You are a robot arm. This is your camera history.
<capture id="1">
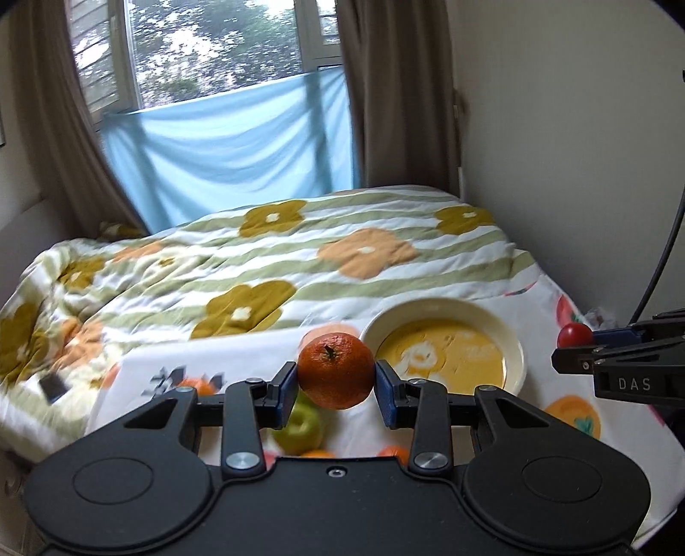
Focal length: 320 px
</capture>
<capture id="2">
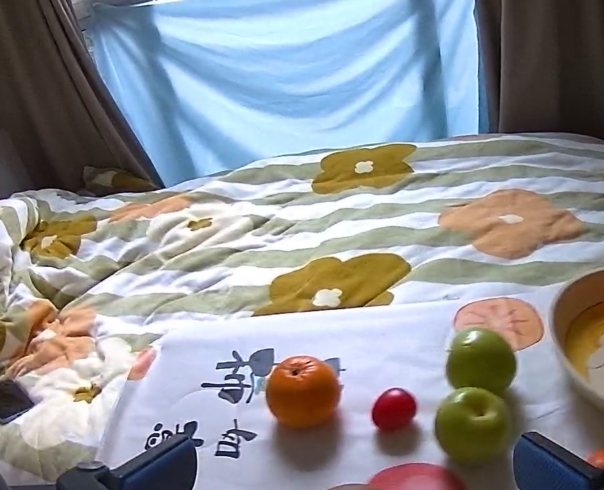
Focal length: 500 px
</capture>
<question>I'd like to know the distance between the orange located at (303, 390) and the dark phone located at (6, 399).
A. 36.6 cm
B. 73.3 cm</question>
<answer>B. 73.3 cm</answer>
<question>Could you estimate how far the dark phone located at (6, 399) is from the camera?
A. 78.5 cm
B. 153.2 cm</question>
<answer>A. 78.5 cm</answer>
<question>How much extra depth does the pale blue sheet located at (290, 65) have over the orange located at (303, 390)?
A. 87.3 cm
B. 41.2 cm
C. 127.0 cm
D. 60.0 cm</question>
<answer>C. 127.0 cm</answer>
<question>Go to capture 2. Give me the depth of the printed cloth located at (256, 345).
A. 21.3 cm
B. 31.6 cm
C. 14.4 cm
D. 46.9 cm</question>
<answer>D. 46.9 cm</answer>
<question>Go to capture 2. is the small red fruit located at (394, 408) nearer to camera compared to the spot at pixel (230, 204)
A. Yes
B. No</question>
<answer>A. Yes</answer>
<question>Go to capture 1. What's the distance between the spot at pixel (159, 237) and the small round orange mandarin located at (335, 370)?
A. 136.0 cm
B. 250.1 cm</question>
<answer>A. 136.0 cm</answer>
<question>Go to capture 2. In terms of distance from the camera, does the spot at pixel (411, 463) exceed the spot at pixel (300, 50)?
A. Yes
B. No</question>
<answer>B. No</answer>
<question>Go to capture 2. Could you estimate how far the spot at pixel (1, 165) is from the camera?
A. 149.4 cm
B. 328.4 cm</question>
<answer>A. 149.4 cm</answer>
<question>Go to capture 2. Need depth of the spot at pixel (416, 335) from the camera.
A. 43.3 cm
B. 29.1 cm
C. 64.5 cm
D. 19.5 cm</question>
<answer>A. 43.3 cm</answer>
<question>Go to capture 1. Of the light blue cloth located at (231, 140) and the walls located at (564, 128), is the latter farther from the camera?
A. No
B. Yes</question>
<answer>A. No</answer>
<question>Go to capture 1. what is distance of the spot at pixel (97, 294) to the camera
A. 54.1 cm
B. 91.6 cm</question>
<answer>B. 91.6 cm</answer>
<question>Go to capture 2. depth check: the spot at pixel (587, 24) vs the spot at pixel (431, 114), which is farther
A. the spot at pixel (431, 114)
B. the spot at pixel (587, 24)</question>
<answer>A. the spot at pixel (431, 114)</answer>
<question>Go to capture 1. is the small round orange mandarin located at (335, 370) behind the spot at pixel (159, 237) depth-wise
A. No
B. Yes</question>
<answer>A. No</answer>
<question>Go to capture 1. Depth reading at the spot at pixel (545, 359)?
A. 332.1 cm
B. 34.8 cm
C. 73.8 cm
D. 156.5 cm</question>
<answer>B. 34.8 cm</answer>
